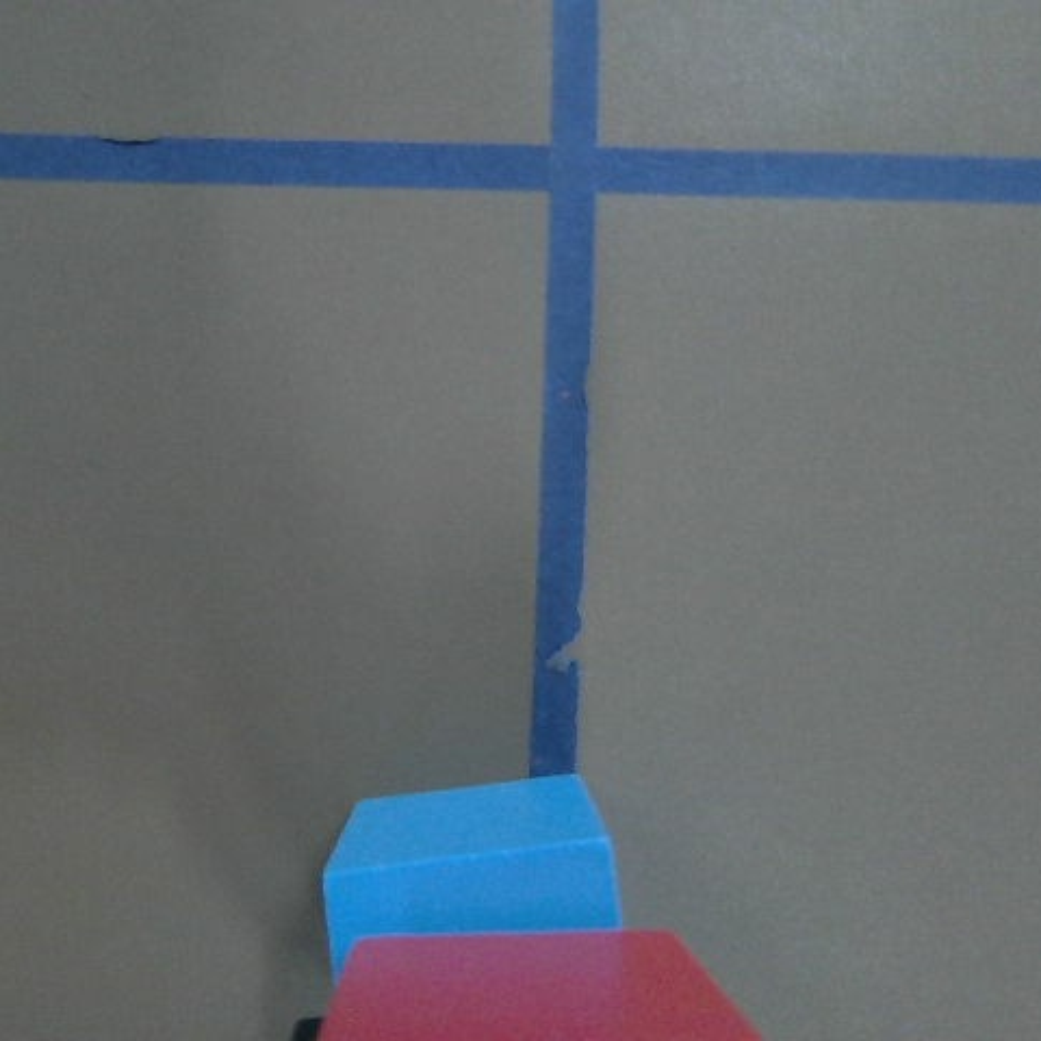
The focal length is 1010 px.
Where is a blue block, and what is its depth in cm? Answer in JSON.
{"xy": [471, 875], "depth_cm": 16.5}
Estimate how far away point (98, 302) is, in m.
0.219
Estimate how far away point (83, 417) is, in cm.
21.8
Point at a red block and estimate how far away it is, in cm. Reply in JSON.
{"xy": [538, 987], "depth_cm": 13.6}
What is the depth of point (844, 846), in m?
0.215
